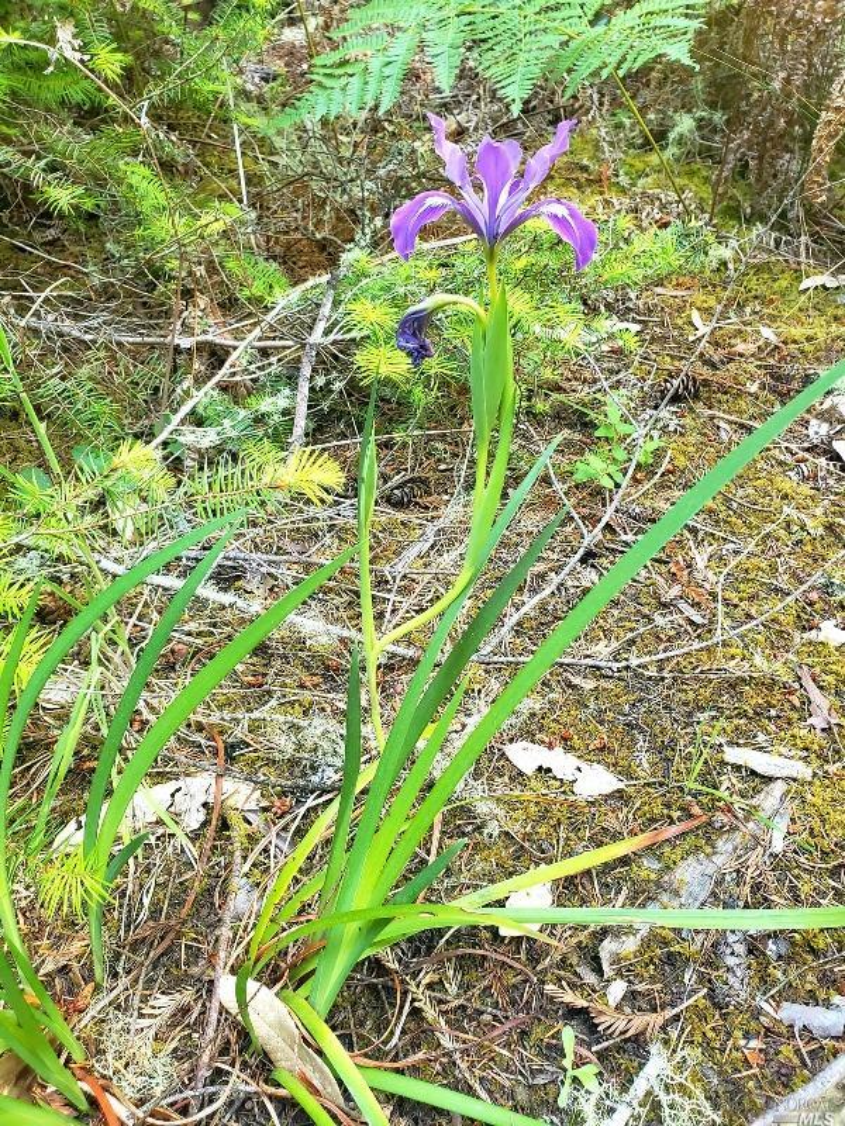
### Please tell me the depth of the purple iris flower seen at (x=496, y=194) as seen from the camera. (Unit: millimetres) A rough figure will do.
That's 388 millimetres.

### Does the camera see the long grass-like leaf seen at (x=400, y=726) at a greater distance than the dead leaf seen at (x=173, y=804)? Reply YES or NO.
NO

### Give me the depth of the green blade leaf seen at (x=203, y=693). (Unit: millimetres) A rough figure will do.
Roughly 359 millimetres.

